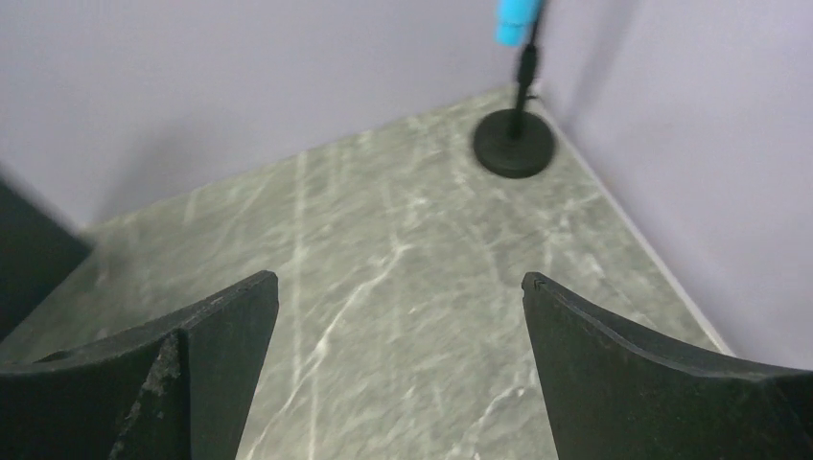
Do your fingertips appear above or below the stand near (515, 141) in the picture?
In the picture, the fingertips are below the stand near (515, 141).
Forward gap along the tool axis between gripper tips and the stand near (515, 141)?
I'd say 35.0 centimetres.
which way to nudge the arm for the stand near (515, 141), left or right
Hmm, right.
